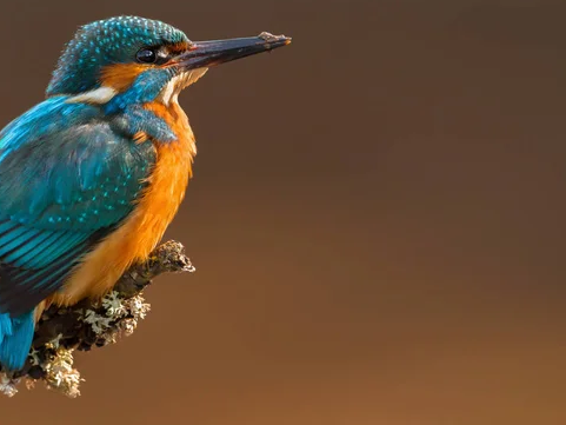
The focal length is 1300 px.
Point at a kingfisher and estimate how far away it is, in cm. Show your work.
Position in the image: (88, 172)
Endpoints: (0, 359), (180, 31)
Size in pixels = sqrt((180 - 0)^2 + (359 - 31)^2) = 374 px
Physical size: about 12.4 cm
Depth = focal length * physical size / size in pixels = 1300 * 12.4 / 374 = 43.1 cm
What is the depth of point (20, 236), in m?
0.414
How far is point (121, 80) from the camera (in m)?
0.454
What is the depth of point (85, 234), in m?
0.426
